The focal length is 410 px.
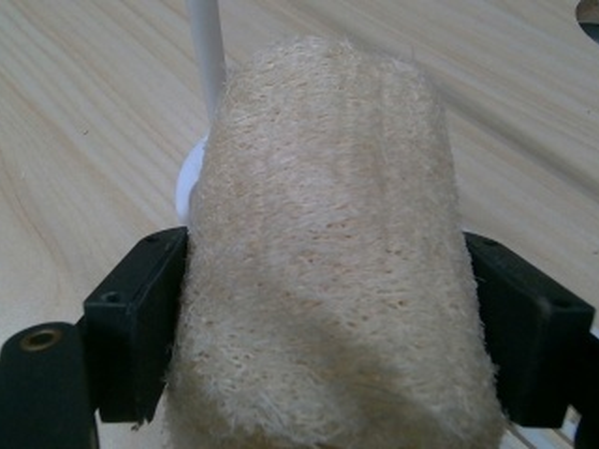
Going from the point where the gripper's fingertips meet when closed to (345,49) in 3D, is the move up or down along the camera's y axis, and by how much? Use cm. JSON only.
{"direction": "up", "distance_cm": 3.7}

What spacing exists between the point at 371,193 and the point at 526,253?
110mm

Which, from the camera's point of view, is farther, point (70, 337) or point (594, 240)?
point (594, 240)

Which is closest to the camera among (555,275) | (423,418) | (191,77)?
(423,418)

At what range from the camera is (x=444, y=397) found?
0.173 feet

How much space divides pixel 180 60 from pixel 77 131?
55 millimetres

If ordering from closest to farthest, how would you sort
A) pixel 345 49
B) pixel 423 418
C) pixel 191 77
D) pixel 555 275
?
pixel 423 418, pixel 345 49, pixel 555 275, pixel 191 77

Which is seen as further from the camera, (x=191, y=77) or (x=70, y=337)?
(x=191, y=77)

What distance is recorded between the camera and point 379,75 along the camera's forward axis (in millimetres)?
73

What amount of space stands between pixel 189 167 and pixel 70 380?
0.087 meters

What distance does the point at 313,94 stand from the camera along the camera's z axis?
0.068 metres

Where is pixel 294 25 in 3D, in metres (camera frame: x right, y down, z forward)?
(-0.003, -0.095, 0.194)

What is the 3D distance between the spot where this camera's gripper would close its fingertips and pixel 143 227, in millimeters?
65

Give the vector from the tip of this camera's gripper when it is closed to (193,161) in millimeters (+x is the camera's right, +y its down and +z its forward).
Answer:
(-37, -27, 22)

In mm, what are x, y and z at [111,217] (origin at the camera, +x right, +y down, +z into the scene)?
(-68, -2, 143)

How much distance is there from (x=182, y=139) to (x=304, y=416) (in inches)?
5.20

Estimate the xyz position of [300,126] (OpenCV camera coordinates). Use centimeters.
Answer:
(0.0, -1.6, 6.6)

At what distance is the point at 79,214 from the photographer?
14.3cm

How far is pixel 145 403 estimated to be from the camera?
0.068 meters

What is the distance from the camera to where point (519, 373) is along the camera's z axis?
0.070 meters

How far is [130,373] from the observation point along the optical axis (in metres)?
0.064

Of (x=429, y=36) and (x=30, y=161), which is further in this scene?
(x=429, y=36)

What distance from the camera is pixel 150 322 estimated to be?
0.220 feet

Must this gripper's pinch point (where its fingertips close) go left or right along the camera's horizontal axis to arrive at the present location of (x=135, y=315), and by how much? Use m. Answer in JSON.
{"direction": "left", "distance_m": 0.027}

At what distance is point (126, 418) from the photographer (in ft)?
0.219

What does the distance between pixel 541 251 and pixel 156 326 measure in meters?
0.135

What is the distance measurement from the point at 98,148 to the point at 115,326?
116 millimetres
